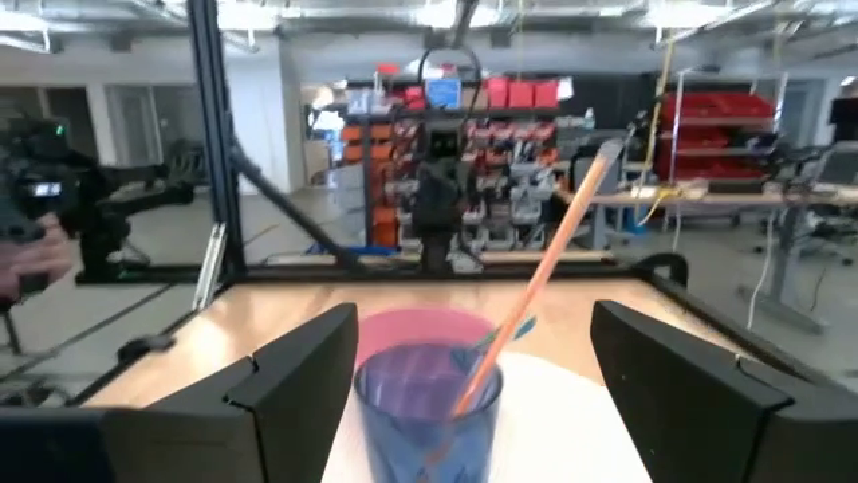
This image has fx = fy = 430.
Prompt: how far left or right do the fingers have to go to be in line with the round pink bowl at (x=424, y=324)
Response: left 19 mm

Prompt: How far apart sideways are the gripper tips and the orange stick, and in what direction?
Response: right 97 mm

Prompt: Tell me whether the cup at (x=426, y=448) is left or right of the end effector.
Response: left

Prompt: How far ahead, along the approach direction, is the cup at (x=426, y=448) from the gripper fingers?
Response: 77 mm

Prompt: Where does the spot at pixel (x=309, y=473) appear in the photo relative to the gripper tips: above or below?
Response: below

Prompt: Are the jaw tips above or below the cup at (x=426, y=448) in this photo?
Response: above

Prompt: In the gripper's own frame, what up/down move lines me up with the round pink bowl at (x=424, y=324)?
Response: down 189 mm

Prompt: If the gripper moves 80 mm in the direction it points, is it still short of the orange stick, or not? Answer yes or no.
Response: yes

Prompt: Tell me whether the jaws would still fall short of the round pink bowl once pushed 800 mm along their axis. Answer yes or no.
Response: no

